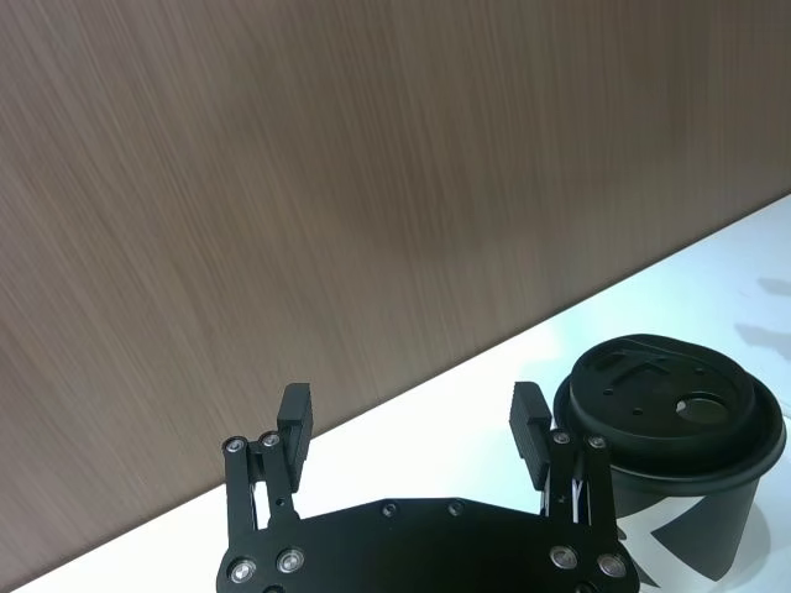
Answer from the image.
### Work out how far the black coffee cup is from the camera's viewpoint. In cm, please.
18.3 cm

